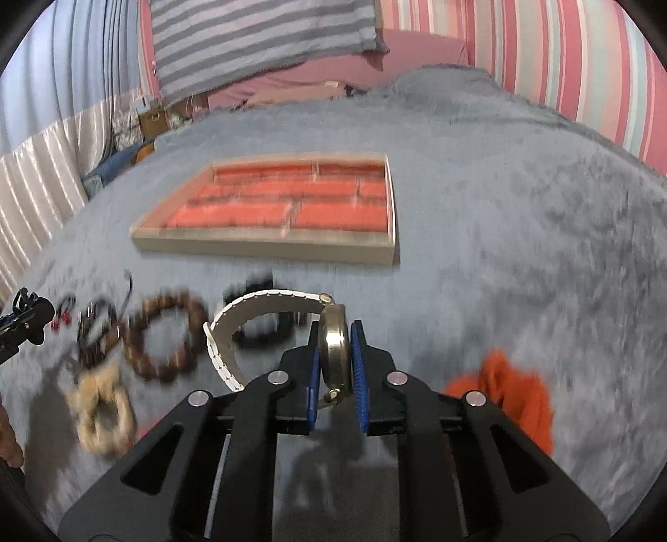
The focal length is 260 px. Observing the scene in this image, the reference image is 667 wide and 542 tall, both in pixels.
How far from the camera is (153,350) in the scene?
177 millimetres

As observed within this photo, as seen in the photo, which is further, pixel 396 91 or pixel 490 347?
pixel 396 91

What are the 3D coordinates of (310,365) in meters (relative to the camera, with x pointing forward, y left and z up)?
(0.084, 0.008, -0.034)

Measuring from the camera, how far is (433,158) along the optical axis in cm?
45.8

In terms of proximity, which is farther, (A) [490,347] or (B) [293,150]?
(B) [293,150]

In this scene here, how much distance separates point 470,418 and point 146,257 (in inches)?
14.60

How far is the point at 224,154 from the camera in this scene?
0.591m

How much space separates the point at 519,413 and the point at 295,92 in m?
1.835

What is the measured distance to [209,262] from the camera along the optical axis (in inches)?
10.32

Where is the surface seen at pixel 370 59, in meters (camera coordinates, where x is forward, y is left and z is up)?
(1.369, -0.265, 1.442)

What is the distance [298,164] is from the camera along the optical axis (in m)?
0.422

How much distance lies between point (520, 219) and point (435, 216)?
0.118 meters

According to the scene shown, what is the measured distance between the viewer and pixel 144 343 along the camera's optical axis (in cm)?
18.1

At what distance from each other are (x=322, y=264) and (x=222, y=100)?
6.453ft

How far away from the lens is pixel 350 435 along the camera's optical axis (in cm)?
13.5

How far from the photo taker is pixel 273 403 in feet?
0.215

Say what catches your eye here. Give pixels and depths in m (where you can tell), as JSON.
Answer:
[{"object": "black scrunchie", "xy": [259, 334], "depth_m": 0.183}, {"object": "wristwatch", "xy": [334, 346], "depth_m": 0.099}, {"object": "orange scrunchie", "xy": [509, 388], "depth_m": 0.102}, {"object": "dark braided bracelet", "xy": [96, 334]}, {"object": "cream flower scrunchie", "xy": [104, 409]}, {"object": "brown bead bracelet", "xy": [167, 338]}]

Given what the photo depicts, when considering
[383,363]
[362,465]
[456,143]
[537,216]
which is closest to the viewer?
[383,363]
